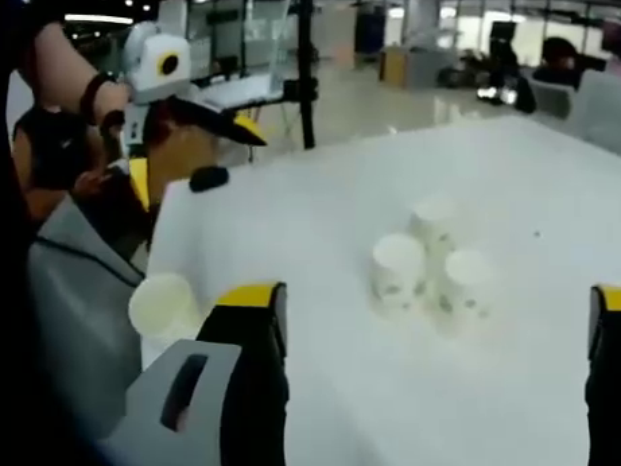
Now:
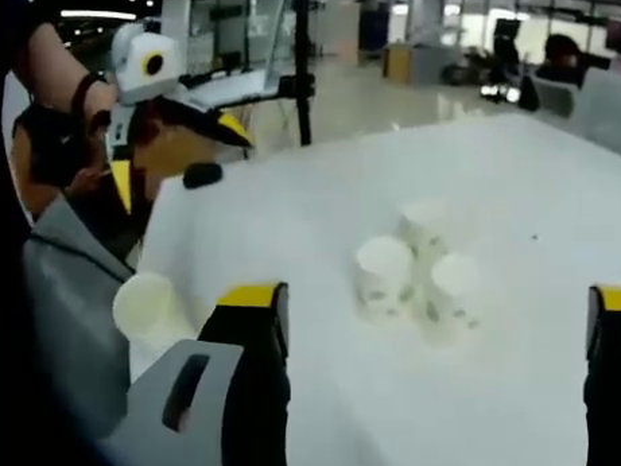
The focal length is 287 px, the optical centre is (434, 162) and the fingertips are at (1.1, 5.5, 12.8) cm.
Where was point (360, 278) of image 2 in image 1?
[376, 273]
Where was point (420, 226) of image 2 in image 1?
[431, 224]
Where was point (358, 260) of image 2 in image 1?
[375, 256]
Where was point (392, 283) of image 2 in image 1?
[406, 278]
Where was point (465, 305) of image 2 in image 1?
[476, 297]
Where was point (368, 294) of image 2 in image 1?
[384, 288]
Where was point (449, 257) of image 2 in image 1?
[456, 254]
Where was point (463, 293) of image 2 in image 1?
[474, 287]
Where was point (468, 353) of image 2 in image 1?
[477, 347]
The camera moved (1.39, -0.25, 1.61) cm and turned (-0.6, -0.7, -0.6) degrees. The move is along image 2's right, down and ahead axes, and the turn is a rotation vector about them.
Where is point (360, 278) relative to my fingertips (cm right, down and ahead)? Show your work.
Match in image 1: (376, 273)
Lens distortion: too large to triangulate
Estimated depth ≈ 24.1 cm
Right of the camera ≈ -6.8 cm
Down from the camera ≈ 10.6 cm
From the fingertips = (right, down, depth) − fingertips = (-6.8, 10.6, 24.1) − (1.1, 5.5, 12.8) = (-7.9, 5.1, 11.3) cm
Between the fingers? no
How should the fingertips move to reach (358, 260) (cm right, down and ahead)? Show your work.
Match in image 1: (375, 256)
Lens distortion: small
With the camera's turn undone = (375, 256) rotated by (0.6, 0.7, 0.6) degrees = (378, 252)
Parallax in x = 378 − 358 = 20 px
Pixels from centre = 378 − 434 = -56 px
Depth = (focal length × move right − pixels from centre × move ahead) ÷ parallax = (287 × 1.39 − (-56) × 1.61) ÷ 20 = (398.93 − (-90.16)) ÷ 20 = 489.09 ÷ 20 = 24.5 cm
Right of the camera ≈ -6.9 cm
Down from the camera ≈ 8.9 cm
From the fingertips = (right, down, depth) − fingertips = (-6.9, 8.9, 24.5) − (1.1, 5.5, 12.8) = (-8.0, 3.4, 11.7) cm
Between the fingers? no
